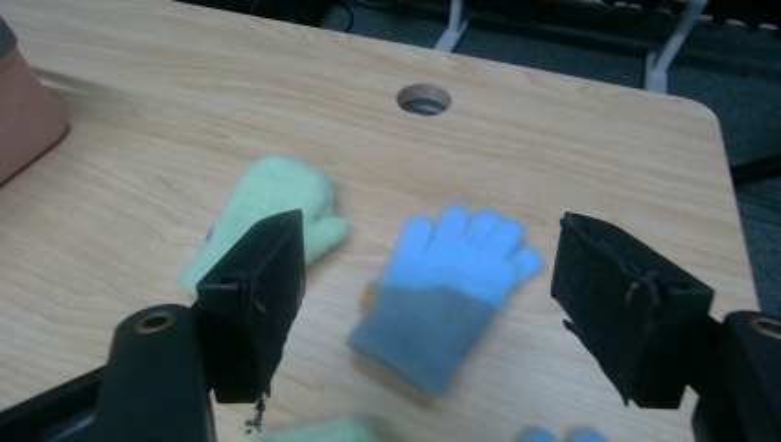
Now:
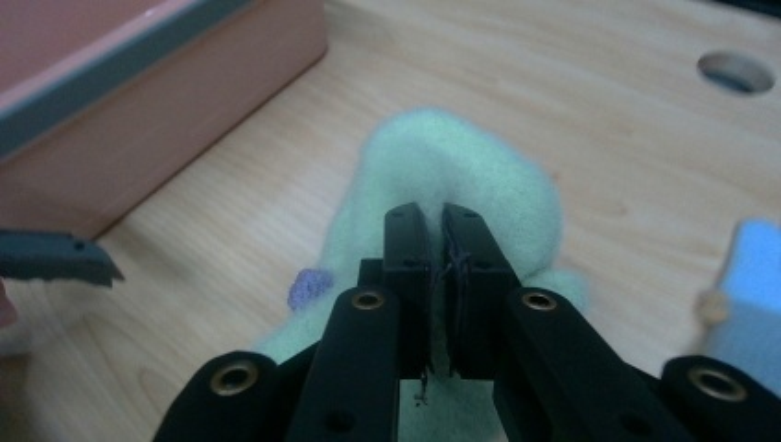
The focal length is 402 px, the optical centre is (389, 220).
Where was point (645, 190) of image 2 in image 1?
[339, 208]
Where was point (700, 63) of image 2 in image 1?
[399, 97]
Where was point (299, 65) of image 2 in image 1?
[28, 151]
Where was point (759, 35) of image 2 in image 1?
[446, 68]
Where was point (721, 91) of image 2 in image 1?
[412, 115]
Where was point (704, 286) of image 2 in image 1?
[373, 279]
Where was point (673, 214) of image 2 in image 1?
[358, 224]
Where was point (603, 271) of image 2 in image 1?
hidden
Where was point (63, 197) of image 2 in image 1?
out of view
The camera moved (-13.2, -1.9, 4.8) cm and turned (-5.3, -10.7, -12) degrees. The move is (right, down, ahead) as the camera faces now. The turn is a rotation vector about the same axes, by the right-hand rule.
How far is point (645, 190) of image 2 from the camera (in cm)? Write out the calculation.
Same point in image 1: (339, 208)
Lens distortion: small
Corrected for the turn = (339, 208) rotated by (5.3, 10.7, 12) degrees = (421, 169)
Disparity in x = 421 - 645 = -224 px
Pixels from centre = 421 - 389 = 32 px
Depth = (focal length * move right - pixels from centre * move ahead) / disparity = (402 * (-13.2) - 32 * 4.8) / (-224) = (-5306.4 - 153.6) / (-224) = -5460 / (-224) = 24.4 cm
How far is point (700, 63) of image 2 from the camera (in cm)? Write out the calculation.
Same point in image 1: (399, 97)
Lens distortion: small
Corrected for the turn = (399, 97) rotated by (5.3, 10.7, 12) degrees = (508, 64)
Disparity in x = 508 - 700 = -192 px
Pixels from centre = 508 - 389 = 119 px
Depth = (focal length * move right - pixels from centre * move ahead) / disparity = (402 * (-13.2) - 119 * 4.8) / (-192) = (-5306.4 - 571.2) / (-192) = -5877.6 / (-192) = 30.6 cm
